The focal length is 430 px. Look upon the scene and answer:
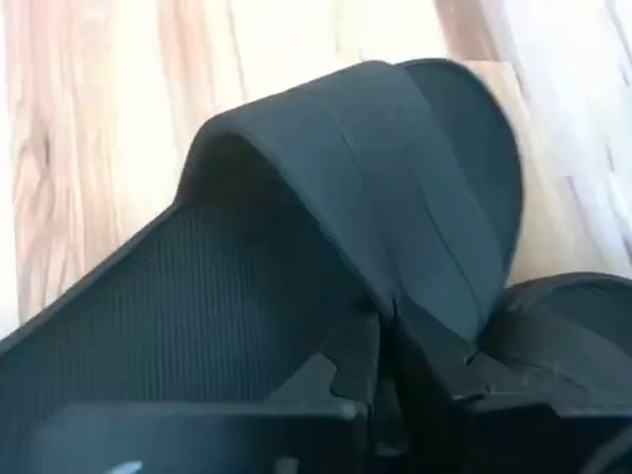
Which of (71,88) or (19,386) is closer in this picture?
(19,386)

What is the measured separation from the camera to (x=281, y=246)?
0.13 m

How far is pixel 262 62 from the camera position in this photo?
0.17 metres

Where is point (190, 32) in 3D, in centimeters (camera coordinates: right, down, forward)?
(-4.7, -7.6, 16.3)

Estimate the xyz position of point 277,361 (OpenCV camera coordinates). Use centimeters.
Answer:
(-1.1, 3.5, 12.1)

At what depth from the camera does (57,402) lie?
0.10 metres

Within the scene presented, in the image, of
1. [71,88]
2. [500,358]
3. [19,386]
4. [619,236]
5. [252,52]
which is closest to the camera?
[19,386]

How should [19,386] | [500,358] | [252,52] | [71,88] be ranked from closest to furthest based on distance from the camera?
1. [19,386]
2. [500,358]
3. [71,88]
4. [252,52]

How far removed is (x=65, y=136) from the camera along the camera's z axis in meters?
0.14

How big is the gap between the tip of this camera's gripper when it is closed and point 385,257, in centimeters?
1.4

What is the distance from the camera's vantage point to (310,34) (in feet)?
0.58

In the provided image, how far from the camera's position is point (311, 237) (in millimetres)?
126

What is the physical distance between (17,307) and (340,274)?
93 millimetres

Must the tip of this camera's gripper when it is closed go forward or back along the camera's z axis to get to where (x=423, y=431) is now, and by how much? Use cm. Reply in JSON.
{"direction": "back", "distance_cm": 3.4}

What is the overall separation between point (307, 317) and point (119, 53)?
0.11 metres

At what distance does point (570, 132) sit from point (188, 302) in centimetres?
20.0

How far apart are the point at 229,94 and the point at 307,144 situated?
0.07 m

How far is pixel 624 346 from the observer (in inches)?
5.69

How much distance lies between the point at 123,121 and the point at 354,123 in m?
0.08

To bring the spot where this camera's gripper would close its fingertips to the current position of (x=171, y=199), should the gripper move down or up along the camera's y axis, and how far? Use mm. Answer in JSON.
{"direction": "up", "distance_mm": 32}

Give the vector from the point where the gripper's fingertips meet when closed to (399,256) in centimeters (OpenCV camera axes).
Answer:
(0.5, -1.4, 0.6)

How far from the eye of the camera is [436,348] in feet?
0.24

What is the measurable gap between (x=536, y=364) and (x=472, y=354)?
0.06 metres

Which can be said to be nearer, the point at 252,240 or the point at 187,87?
the point at 252,240

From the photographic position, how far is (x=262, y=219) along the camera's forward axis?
12.7cm

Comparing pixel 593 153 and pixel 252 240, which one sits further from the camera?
pixel 593 153

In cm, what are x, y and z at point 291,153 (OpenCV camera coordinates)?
(-0.6, -2.0, 10.4)
